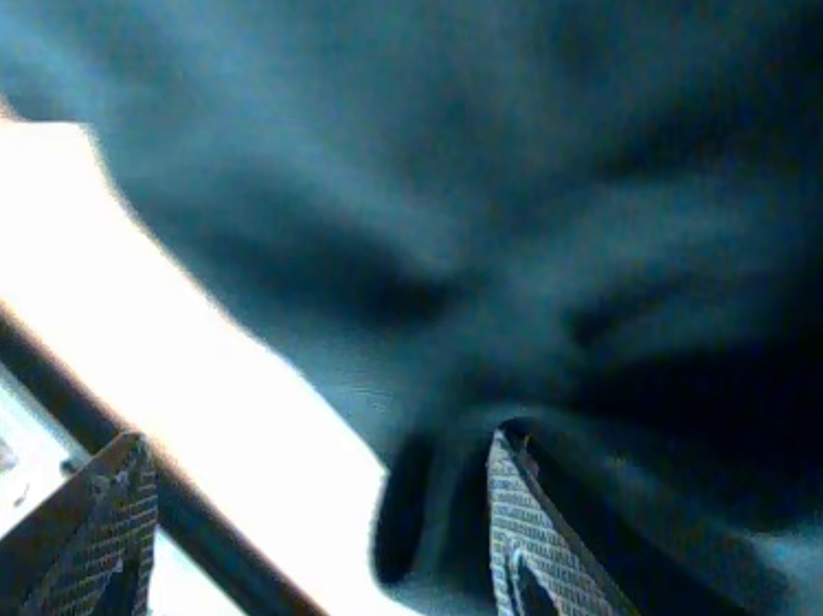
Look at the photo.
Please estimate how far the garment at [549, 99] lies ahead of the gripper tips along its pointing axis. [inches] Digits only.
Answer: 0.9
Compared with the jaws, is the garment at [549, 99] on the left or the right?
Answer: right
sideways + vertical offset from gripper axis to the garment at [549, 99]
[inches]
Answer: right 1.3, up 1.8
